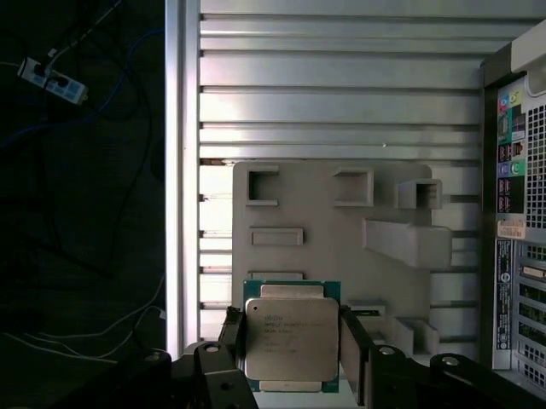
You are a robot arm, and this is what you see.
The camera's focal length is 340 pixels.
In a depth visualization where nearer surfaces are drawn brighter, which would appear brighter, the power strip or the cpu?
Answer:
The cpu.
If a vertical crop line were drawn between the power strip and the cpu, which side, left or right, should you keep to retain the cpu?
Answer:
Right.
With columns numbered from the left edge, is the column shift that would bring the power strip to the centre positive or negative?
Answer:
Positive.
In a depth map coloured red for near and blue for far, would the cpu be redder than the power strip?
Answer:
Yes.
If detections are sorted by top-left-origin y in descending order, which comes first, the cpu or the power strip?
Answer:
The cpu.
